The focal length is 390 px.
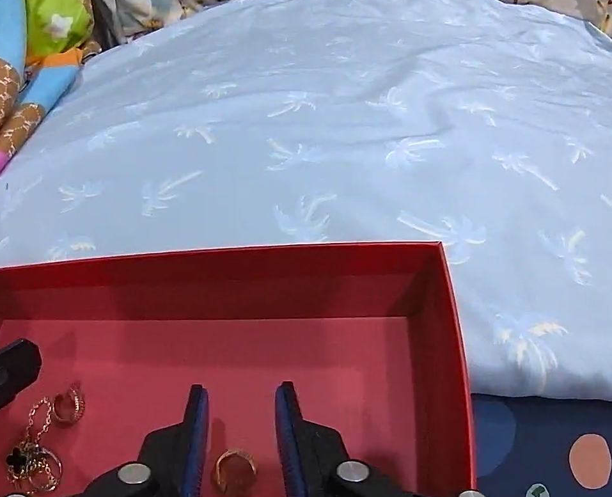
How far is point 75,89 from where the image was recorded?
19.92 inches

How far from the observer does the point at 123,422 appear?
147mm

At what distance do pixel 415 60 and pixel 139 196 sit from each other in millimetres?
362

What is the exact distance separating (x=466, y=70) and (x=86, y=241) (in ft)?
1.44

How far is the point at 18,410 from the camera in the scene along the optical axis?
151mm

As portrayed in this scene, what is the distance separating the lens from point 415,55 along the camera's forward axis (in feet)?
1.49

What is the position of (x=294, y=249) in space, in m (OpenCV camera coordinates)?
(-0.004, 0.000, 0.138)

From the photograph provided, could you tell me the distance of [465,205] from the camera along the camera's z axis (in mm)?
225

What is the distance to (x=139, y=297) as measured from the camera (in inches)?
6.38

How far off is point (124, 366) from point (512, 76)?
0.51m

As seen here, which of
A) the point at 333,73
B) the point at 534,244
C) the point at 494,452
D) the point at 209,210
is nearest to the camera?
the point at 494,452

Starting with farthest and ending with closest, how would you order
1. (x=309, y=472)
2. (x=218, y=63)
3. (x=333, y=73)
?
(x=218, y=63) → (x=333, y=73) → (x=309, y=472)

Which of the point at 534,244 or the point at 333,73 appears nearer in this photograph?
the point at 534,244

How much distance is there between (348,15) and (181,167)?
53.5cm

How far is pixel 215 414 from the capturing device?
0.15 metres

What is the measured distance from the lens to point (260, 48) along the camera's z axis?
1.704 feet

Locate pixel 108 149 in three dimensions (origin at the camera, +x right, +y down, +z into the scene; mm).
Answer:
(-172, -94, 316)

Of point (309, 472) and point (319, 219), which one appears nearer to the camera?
point (309, 472)

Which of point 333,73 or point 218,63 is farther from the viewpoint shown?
point 218,63

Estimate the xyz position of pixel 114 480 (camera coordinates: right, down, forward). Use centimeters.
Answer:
(-3.7, 4.6, 6.2)

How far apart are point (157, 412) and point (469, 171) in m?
0.24

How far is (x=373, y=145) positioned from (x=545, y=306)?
167mm

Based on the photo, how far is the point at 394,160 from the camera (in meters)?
0.27
